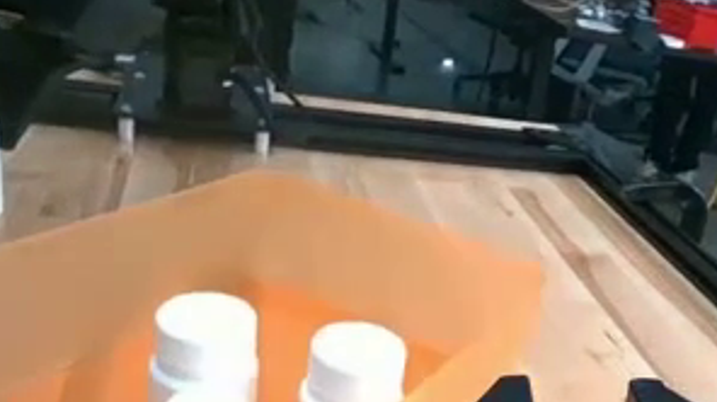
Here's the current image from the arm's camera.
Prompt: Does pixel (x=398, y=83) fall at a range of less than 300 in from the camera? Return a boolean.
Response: True

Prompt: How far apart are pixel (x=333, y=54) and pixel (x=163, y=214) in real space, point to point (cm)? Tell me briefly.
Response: Going straight from pixel (x=333, y=54) to pixel (x=163, y=214) covers 320.8 cm.

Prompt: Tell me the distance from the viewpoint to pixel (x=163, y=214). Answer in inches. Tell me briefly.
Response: Along the camera's viewing axis, pixel (x=163, y=214) is 16.5 in out.

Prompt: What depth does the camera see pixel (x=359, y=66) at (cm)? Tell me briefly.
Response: From the lens, pixel (x=359, y=66) is about 356.5 cm away.

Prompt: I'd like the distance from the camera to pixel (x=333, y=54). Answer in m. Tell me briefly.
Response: Pixel (x=333, y=54) is at a depth of 3.562 m.

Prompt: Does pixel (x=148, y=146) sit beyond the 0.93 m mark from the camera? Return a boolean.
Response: False

